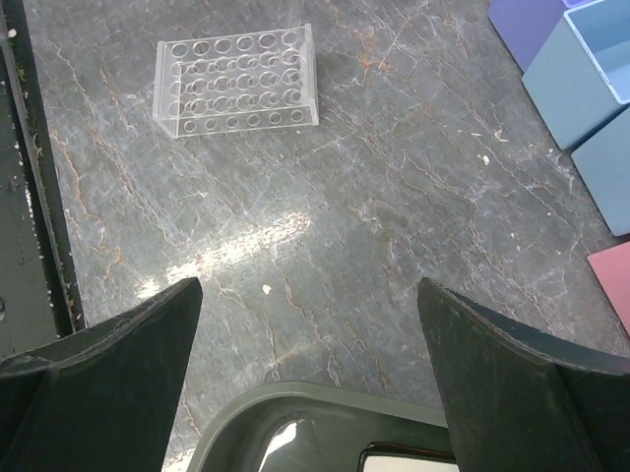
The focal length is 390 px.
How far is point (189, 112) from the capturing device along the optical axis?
1.064 feet

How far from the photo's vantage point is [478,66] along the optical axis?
32.7 cm

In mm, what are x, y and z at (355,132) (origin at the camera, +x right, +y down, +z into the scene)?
(36, -88, 324)

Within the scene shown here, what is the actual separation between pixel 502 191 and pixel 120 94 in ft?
1.144

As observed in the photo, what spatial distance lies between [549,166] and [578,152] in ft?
0.068

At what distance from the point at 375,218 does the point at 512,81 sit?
167 millimetres

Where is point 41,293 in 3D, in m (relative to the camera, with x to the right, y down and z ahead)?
(-0.226, 0.047, 0.318)

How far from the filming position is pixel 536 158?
303 millimetres

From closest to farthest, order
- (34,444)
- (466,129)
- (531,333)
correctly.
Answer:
(34,444) < (531,333) < (466,129)

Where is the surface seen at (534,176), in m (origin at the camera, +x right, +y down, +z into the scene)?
(0.173, -0.047, 0.300)

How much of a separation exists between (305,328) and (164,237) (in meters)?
0.140

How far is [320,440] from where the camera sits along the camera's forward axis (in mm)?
268

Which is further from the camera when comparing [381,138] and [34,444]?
[381,138]

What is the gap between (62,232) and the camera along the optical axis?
0.333 meters

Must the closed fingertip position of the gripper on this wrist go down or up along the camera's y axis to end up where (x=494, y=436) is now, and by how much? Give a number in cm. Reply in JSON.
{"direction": "down", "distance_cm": 2.6}

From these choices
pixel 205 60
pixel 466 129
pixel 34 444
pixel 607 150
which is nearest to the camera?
pixel 34 444

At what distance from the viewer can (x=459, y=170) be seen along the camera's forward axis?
307 millimetres

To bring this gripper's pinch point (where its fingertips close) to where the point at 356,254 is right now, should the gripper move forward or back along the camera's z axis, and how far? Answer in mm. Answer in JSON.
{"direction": "forward", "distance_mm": 151}

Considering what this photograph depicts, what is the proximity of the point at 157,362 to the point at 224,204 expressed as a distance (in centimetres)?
22.3

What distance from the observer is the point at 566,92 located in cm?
27.1

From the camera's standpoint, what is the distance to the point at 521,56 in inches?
12.29

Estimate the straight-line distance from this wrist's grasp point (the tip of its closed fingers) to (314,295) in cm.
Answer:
14.8

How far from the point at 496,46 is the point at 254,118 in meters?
0.219

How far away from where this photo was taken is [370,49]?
1.123ft

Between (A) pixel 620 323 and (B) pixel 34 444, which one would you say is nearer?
(B) pixel 34 444

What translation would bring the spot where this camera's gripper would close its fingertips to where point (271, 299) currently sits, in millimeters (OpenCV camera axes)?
(-31, 28, 149)

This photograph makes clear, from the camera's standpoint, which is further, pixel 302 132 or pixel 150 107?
pixel 150 107
